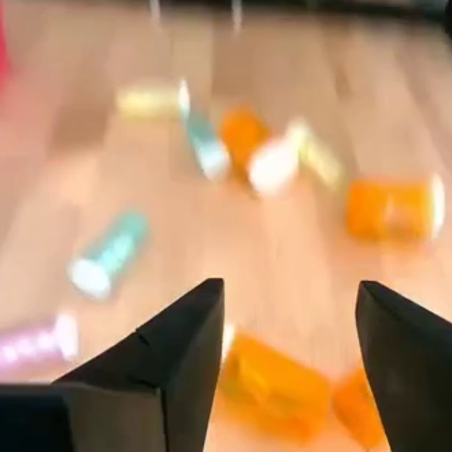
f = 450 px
To close up the space between the gripper and the purple vial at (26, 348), which way should the gripper move sideways?
=> left
In terms of the image's left and right, which way does the orange bottle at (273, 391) go to reach the purple vial?
=> left
i'm wondering: would 0.21 m forward leave the fingertips short of the orange bottle?
=> no
